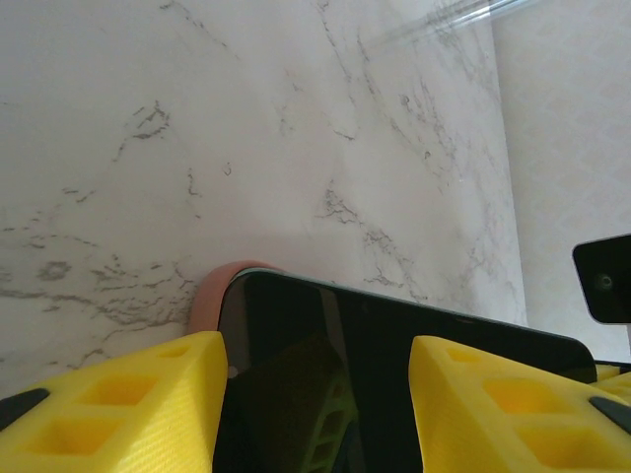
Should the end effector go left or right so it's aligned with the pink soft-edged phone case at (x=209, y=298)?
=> left
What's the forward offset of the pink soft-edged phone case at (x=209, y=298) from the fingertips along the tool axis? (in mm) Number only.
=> 13
